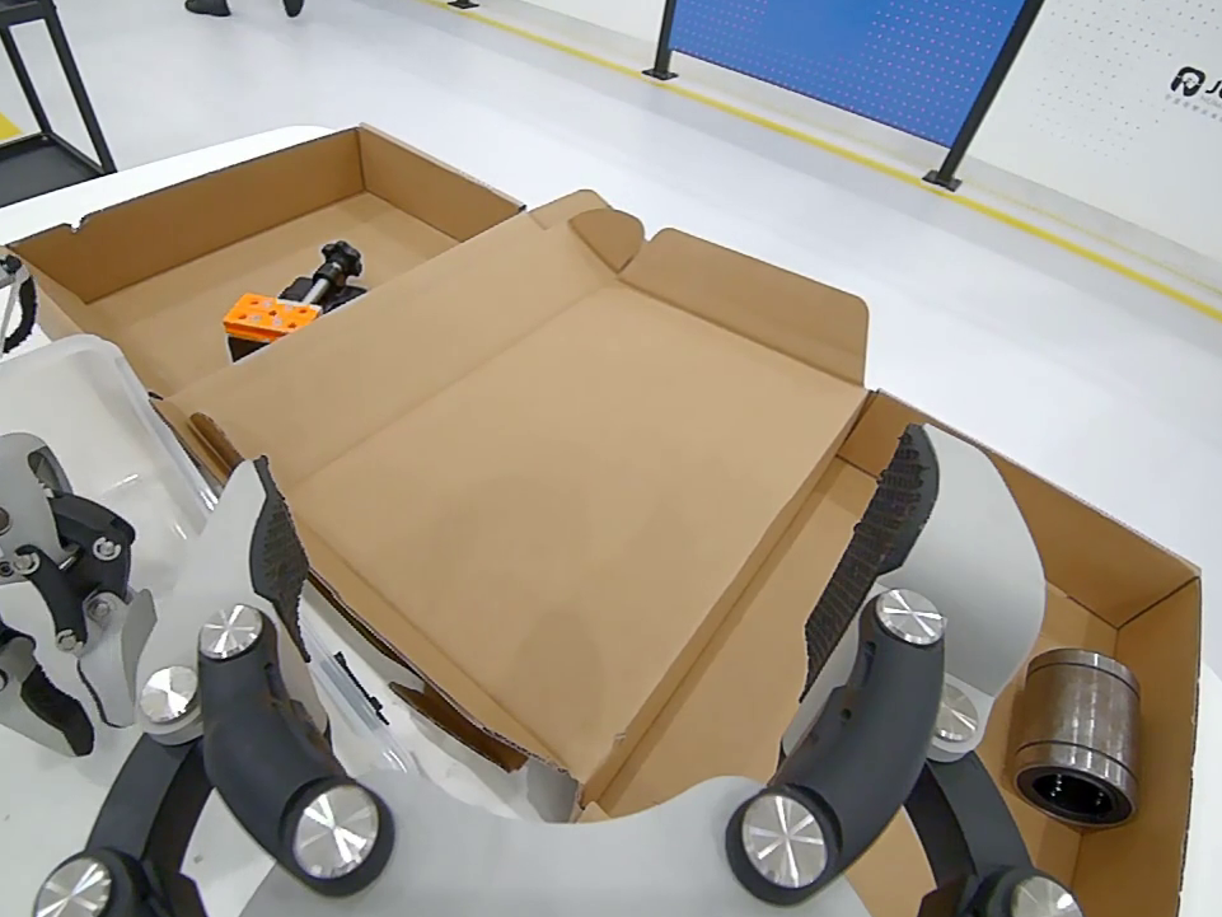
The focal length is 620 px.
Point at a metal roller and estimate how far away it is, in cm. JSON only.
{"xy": [1072, 738], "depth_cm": 27.2}
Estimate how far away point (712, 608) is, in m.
0.283
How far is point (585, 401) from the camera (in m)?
0.380
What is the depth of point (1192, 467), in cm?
146.1
